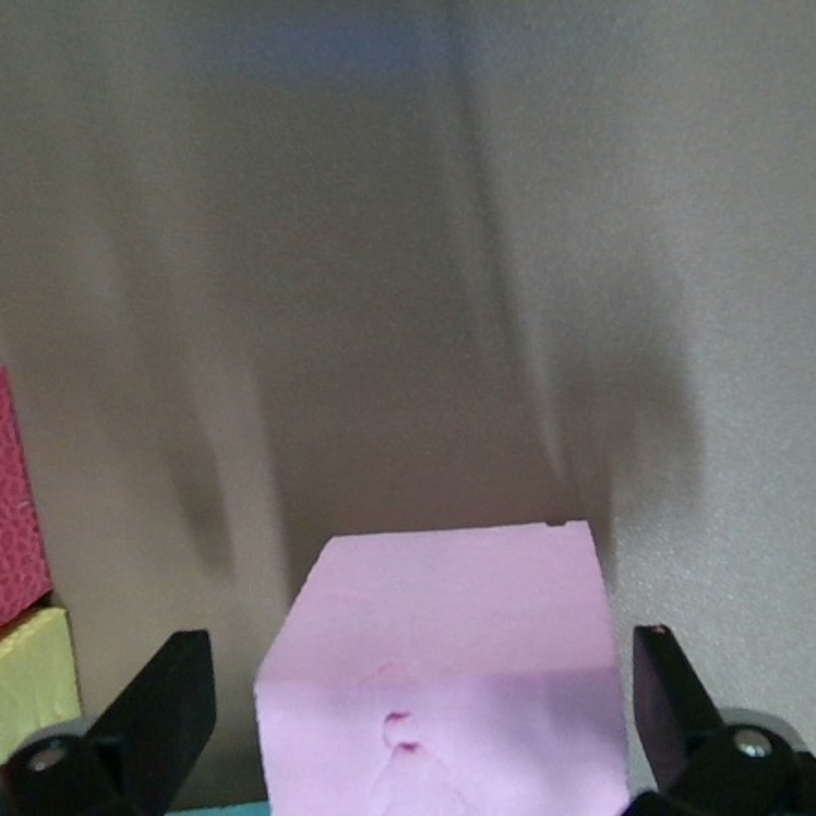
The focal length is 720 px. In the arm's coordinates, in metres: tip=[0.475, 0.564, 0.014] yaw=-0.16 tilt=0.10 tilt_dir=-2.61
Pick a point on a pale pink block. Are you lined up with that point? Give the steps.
Pale pink block: at (440, 660)
Where the gripper would land: (424, 635)
Offset right in the picture ≈ 0.008 m
Offset up in the picture ≈ 0.019 m, after correcting for the viewing angle (in raw pixels, the point is below the landing spot)
Picture right, in the arm's axes = (cos(yaw), sin(yaw)) = (cos(-0.16), sin(-0.16)) = (0.987, -0.159)
Picture up, in the arm's axes = (-sin(yaw), cos(yaw)) = (0.159, 0.987)
Move = offset right × picture right + offset up × picture up = 0.008 × (0.987, -0.159) + 0.019 × (0.159, 0.987) = (0.011, 0.017) m
Target = tip + move = (0.475, 0.564) + (0.011, 0.017) = (0.486, 0.581) m
Length of the move = √(0.011² + 0.017²) = 0.02025 m
Lined up (within 0.02 m)? 0.02025 ≥ 0.02, so no
